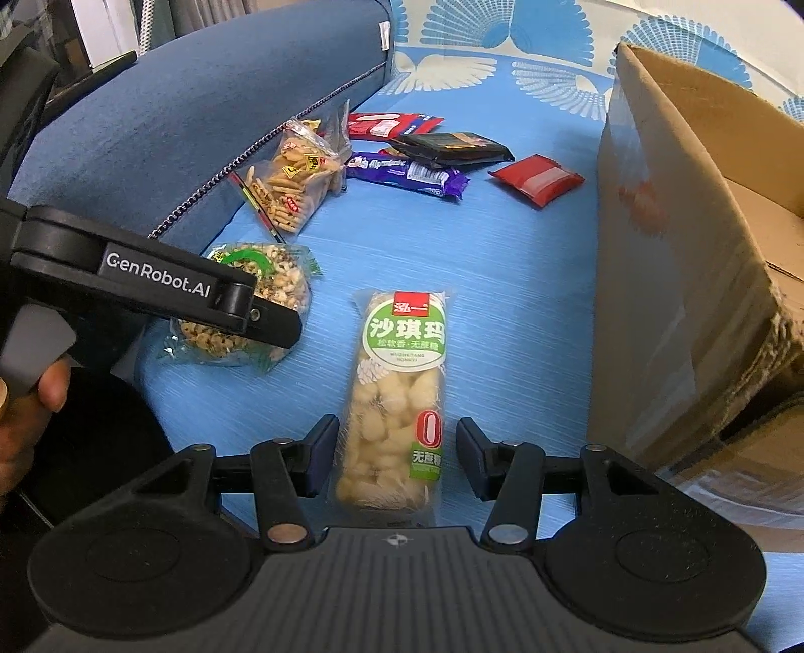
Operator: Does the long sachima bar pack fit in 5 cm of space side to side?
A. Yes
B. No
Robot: A.
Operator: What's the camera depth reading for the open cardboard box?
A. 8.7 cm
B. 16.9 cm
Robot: A.
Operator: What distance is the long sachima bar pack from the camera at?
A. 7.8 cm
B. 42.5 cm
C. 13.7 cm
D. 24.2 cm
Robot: C.
